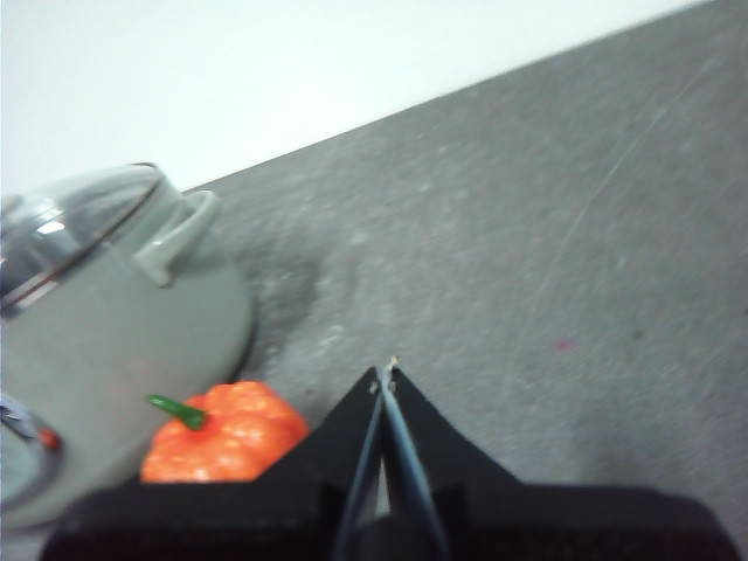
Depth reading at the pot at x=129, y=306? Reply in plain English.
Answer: Seen from the camera, the pot lies at a depth of 29.9cm.
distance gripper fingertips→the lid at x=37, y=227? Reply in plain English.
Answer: The straight-line distance between the gripper tips and the lid at x=37, y=227 is 38.1cm.
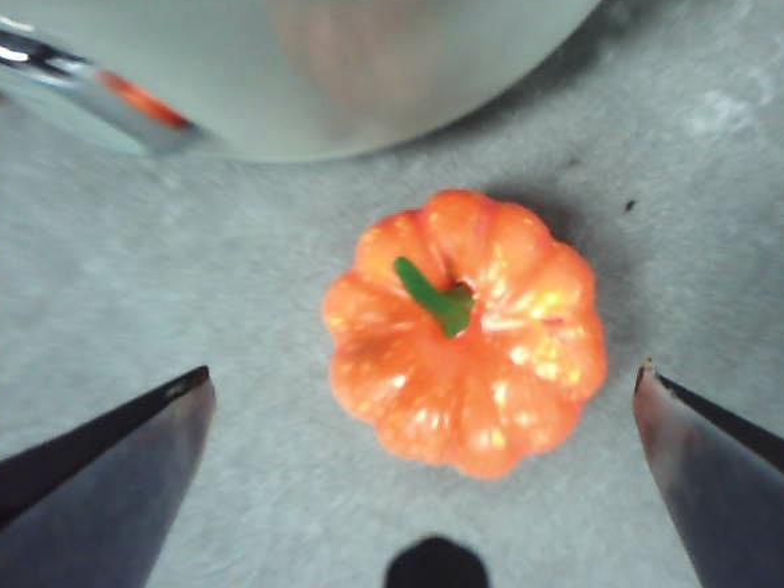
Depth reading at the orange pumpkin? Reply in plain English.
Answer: Seen from the camera, the orange pumpkin lies at a depth of 16.0cm.
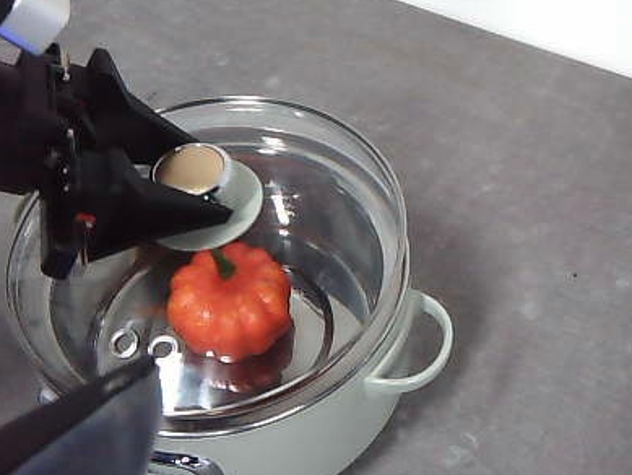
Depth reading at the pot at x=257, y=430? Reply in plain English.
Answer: Seen from the camera, the pot lies at a depth of 39.2cm.
